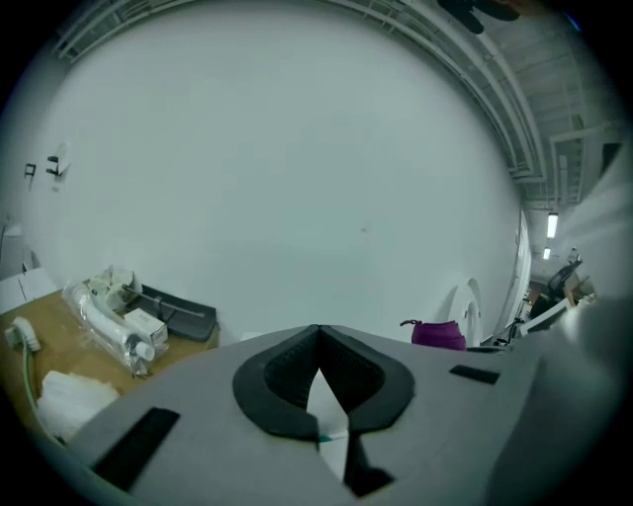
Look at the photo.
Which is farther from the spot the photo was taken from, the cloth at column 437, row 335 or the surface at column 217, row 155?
the surface at column 217, row 155

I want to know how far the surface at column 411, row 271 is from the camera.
56.7 cm

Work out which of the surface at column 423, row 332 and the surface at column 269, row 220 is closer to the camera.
the surface at column 423, row 332

